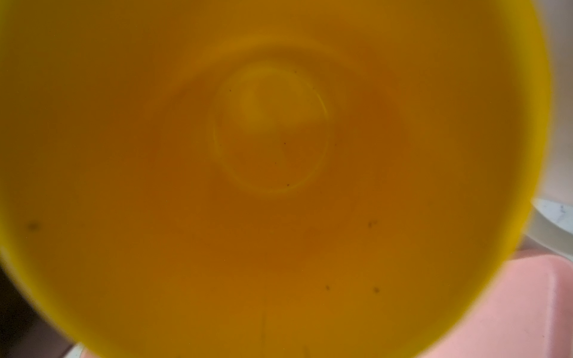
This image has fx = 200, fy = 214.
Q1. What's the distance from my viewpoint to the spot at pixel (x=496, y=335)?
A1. 16.9cm

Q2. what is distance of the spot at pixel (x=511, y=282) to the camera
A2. 16.1cm

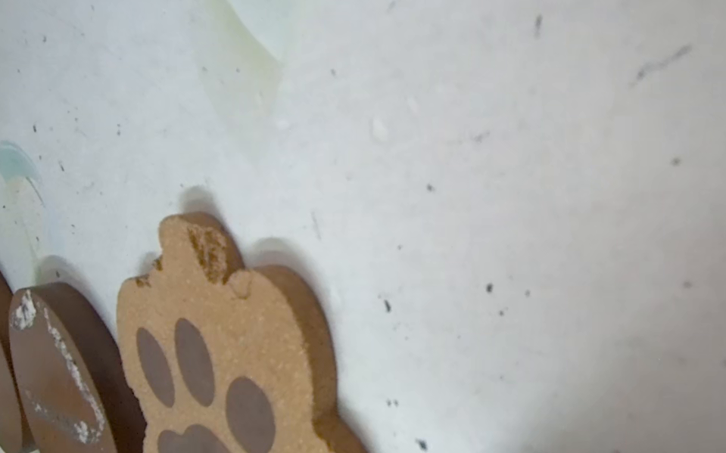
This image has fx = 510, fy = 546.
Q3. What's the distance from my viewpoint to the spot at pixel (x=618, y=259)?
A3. 7.0cm

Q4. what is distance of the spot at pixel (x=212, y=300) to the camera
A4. 14.9cm

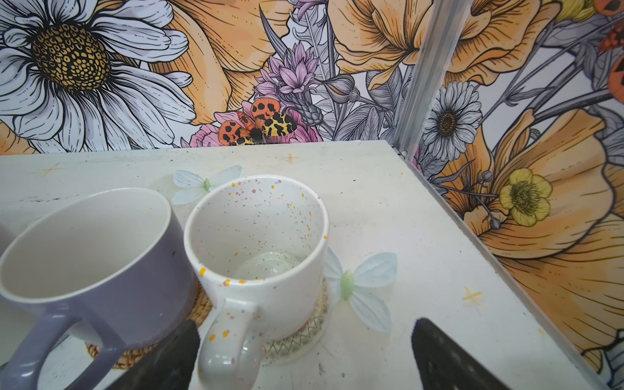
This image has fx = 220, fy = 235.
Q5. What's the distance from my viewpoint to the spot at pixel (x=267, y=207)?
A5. 18.6cm

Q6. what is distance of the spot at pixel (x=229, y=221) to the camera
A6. 17.5cm

